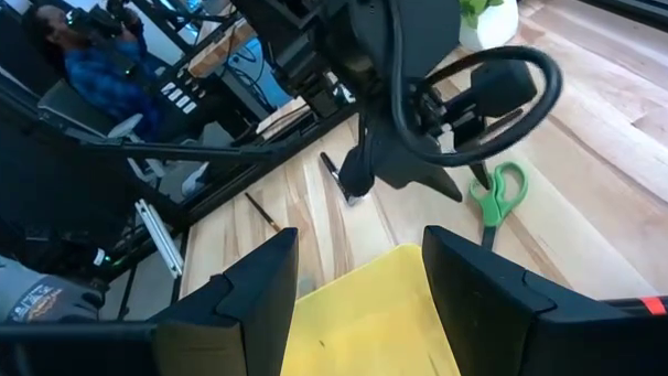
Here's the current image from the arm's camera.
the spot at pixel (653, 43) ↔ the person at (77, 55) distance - 88.6 inches
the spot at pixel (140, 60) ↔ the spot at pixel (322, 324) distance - 69.5 inches
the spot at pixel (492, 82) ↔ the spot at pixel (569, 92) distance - 7.6 inches
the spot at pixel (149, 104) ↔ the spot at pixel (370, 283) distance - 71.7 inches
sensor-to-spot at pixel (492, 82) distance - 10.5 inches
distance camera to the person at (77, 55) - 71.3 inches
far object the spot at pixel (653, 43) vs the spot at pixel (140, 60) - the spot at pixel (140, 60)
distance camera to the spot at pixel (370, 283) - 13.6 inches
